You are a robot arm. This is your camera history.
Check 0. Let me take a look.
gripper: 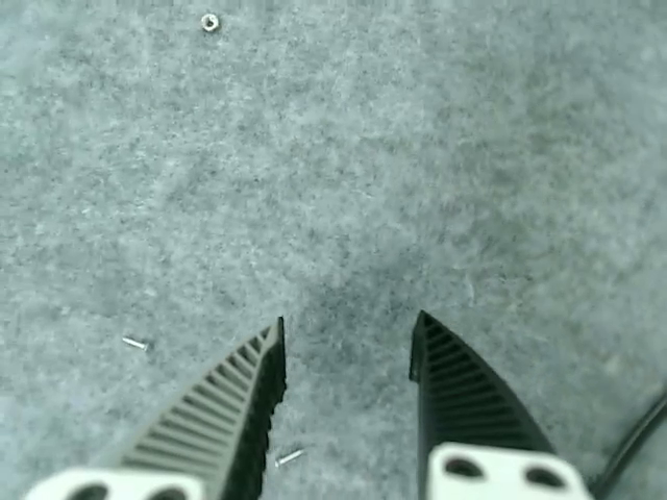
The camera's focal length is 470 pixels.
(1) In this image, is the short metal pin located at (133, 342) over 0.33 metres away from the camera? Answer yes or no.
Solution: No
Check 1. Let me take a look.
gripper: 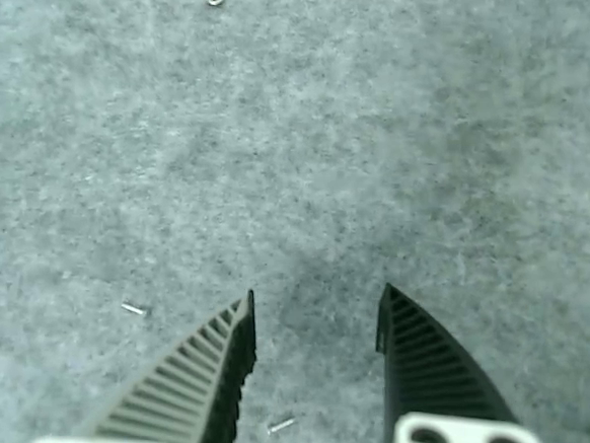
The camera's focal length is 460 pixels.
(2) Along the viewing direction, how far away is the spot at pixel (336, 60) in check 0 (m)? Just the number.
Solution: 0.160
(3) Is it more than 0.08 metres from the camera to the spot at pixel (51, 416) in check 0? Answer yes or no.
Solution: Yes
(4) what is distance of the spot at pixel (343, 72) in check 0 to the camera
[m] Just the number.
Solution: 0.160
